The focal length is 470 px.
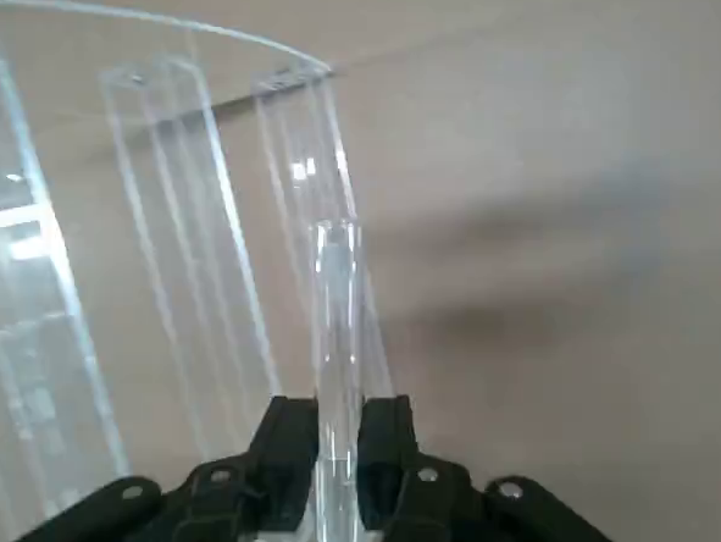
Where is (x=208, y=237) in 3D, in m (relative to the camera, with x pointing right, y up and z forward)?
(-0.127, 0.028, 0.395)

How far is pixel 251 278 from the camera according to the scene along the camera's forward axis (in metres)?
0.391

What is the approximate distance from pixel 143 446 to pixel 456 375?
314mm

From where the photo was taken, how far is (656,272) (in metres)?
0.310

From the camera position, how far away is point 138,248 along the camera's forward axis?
415 millimetres

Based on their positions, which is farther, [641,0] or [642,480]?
[642,480]

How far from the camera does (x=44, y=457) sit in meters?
0.498

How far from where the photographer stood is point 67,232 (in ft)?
1.420

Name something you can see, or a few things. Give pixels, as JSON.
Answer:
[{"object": "thermometer", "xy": [333, 327]}]

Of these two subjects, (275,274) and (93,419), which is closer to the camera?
(275,274)

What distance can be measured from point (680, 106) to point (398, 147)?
7.13 inches

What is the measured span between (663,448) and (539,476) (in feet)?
0.293

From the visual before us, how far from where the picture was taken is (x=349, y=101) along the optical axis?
0.343 metres

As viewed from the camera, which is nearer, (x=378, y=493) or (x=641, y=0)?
(x=378, y=493)

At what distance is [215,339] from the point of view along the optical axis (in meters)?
0.412

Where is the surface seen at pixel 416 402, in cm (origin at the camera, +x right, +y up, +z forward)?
(4.5, -10.4, 37.5)

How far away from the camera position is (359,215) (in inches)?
14.08

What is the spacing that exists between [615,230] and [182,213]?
332 millimetres
